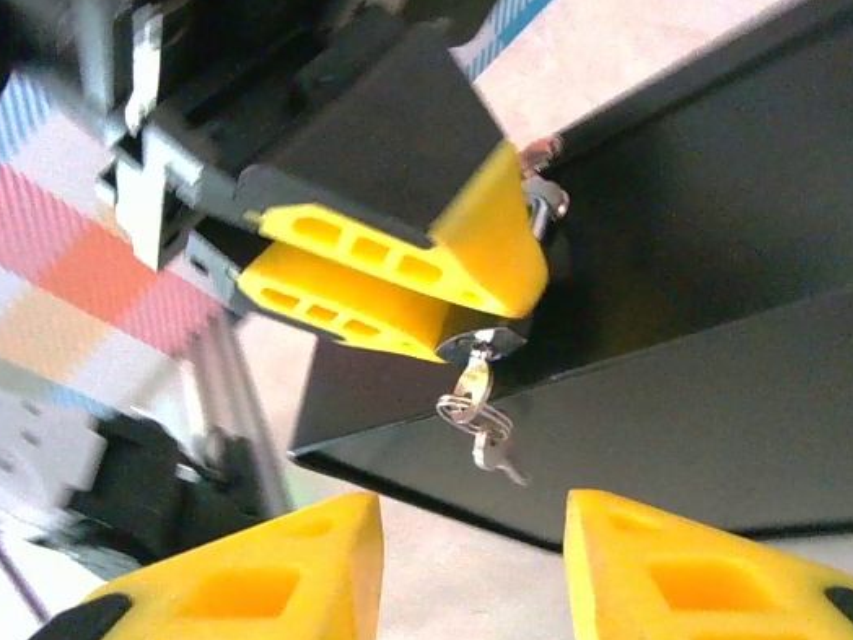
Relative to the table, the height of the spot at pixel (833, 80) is 8.0 inches.
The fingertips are 9.2 inches off the table.
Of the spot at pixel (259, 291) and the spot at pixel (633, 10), the spot at pixel (633, 10) is lower.
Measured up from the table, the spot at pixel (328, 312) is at 8.7 inches.
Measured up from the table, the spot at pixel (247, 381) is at 0.0 inches.
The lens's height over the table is 12.3 inches.
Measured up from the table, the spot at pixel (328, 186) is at 10.3 inches.
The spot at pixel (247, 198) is 10.5 inches above the table.
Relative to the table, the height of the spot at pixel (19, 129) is 10.2 inches.
